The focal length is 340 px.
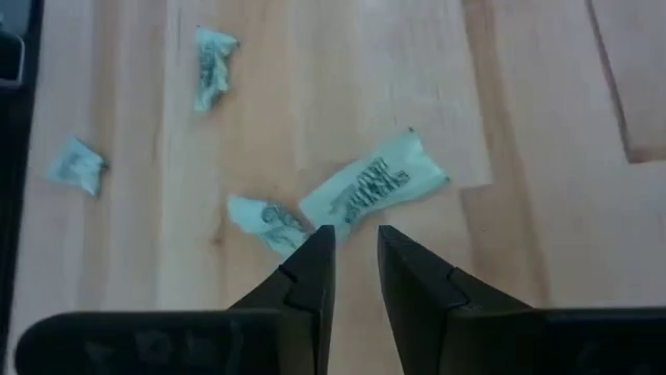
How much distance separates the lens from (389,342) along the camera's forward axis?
13.7 centimetres

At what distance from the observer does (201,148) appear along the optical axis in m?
0.192

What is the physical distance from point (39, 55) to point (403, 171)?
317mm

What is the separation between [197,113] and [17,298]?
7.42 inches

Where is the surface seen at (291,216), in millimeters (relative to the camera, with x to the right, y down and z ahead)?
(-18, 14, 163)

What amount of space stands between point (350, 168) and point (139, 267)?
5.42 inches

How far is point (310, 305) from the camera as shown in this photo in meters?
0.060

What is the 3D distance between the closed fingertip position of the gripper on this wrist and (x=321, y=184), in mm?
56

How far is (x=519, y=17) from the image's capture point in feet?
0.455

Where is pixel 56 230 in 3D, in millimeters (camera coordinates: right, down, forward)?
(-188, 31, 231)

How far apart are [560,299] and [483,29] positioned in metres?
0.110

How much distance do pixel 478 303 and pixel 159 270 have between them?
0.179m

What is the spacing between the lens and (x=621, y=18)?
0.125m

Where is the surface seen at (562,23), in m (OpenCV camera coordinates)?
(0.091, -0.064, 0.132)

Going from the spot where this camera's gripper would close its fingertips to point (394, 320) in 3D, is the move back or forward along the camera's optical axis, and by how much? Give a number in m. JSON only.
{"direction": "back", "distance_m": 0.018}

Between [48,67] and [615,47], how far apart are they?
36.3cm

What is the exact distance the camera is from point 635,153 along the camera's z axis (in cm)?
11.6

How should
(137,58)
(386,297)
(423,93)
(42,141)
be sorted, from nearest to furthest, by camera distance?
(386,297), (423,93), (137,58), (42,141)

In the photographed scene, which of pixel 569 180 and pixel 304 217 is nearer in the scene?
pixel 569 180

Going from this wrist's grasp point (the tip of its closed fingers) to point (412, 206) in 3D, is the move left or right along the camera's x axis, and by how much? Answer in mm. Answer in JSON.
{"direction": "right", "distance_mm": 24}

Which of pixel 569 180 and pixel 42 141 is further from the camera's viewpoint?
pixel 42 141

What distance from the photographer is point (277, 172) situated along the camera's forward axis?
17.1cm

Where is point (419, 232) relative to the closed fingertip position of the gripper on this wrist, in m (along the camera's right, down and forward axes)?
(0.026, 0.001, 0.031)

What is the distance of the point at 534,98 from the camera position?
13.2 centimetres

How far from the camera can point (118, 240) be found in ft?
0.676

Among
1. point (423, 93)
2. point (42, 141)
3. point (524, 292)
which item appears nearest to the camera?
point (524, 292)

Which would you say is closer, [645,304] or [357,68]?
[645,304]
